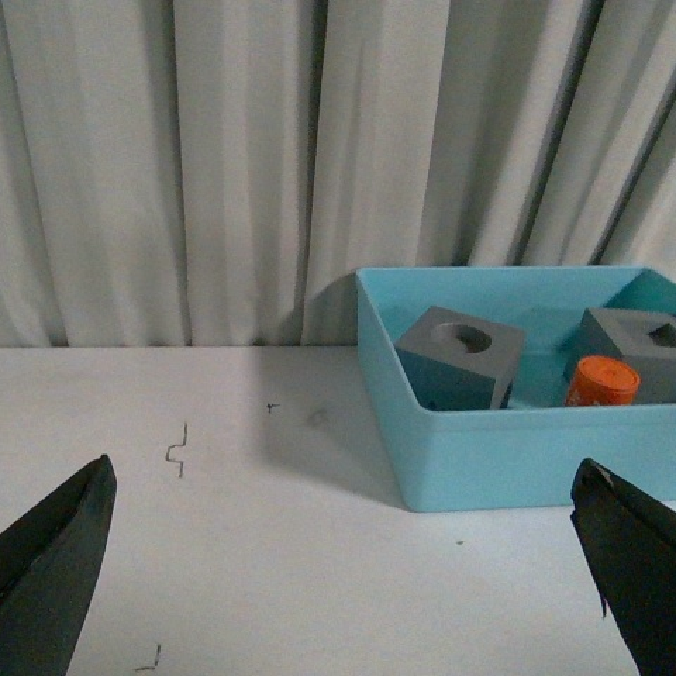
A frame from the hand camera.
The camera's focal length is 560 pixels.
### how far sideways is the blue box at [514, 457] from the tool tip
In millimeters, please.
Lining my fingers up with the blue box at [514, 457] takes a sideways move of 155 millimeters right.

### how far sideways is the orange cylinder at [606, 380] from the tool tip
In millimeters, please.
Lining my fingers up with the orange cylinder at [606, 380] takes a sideways move of 246 millimeters right.

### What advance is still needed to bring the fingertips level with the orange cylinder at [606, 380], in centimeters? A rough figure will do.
In the pointing direction, the distance still to close between the jaws and the orange cylinder at [606, 380] is 29 centimeters.

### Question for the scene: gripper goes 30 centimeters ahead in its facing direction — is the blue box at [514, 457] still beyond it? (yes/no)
No.

